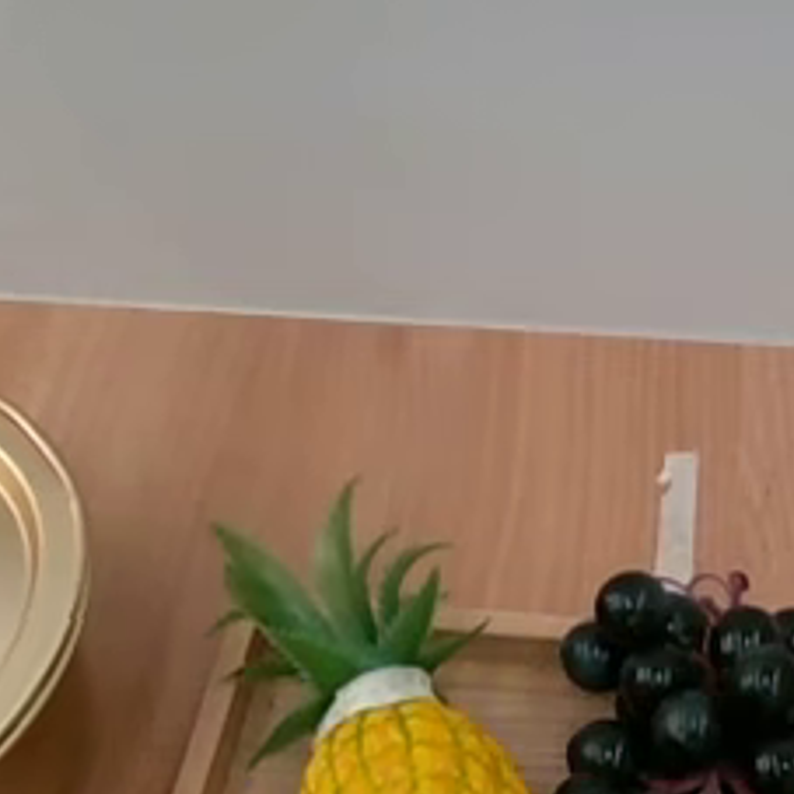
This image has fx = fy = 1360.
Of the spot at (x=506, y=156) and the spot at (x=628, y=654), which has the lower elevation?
The spot at (x=628, y=654)
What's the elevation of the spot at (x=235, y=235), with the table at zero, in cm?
3.7 centimetres
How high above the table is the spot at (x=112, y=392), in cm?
0.0 centimetres
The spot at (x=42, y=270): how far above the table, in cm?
1.5 centimetres
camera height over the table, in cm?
34.7 centimetres
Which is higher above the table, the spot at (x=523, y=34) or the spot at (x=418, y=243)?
The spot at (x=523, y=34)
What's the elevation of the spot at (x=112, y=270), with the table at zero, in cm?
1.7 centimetres
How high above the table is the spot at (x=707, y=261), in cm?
3.6 centimetres
